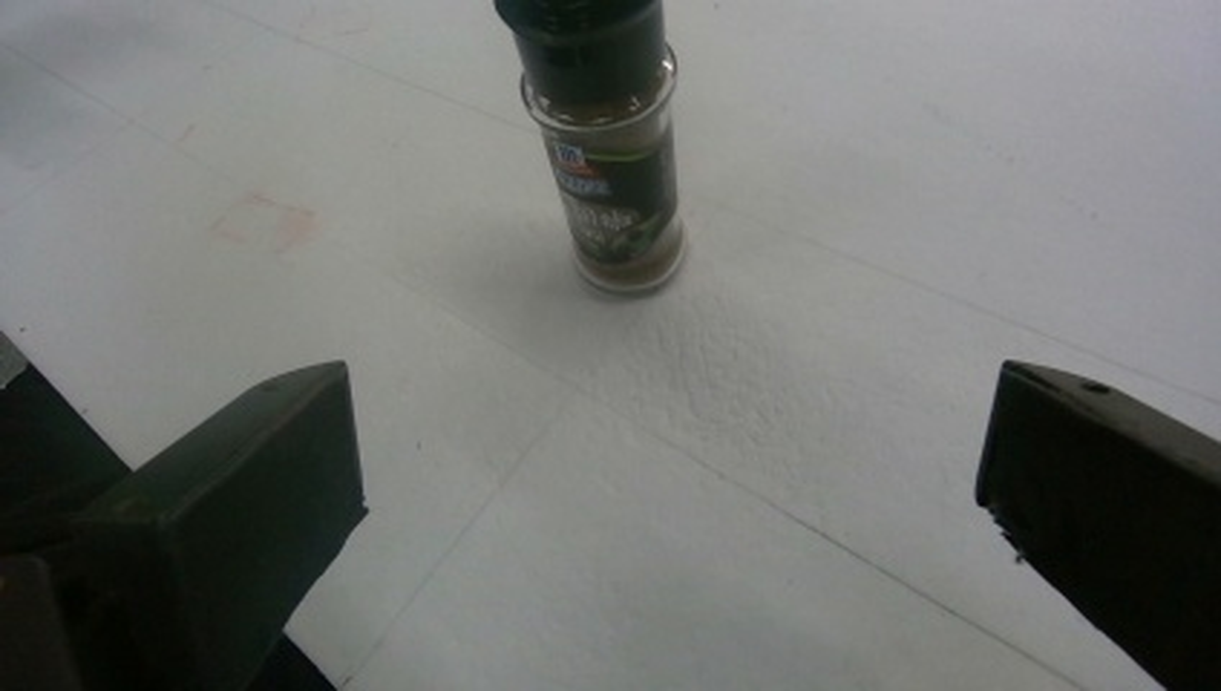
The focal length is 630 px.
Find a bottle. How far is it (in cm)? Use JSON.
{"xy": [600, 76], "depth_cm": 14.8}
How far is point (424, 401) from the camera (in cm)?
21.5
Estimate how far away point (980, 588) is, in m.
0.16
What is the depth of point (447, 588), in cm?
18.0
